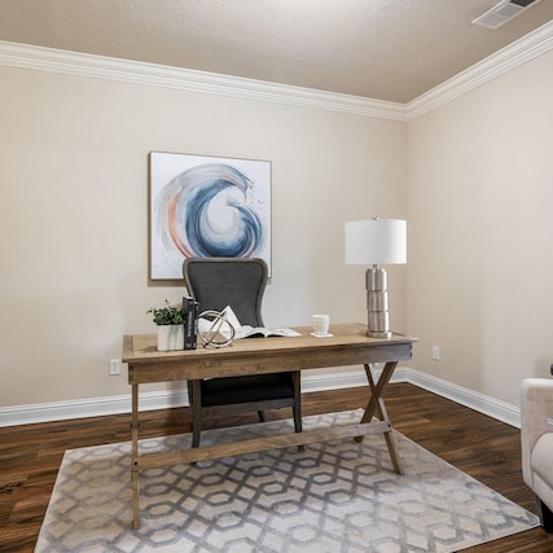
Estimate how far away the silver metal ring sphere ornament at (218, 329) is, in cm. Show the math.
Opposite edges: (197, 329), (235, 329)
Physical span ≈ 19.1 cm
Span in the image = 235 − 197 = 38 px
Focal length ≈ 410 px
Distance = focal length × physical span ÷ span in the image = 410 × 19.1 ÷ 38 = 206.1 cm
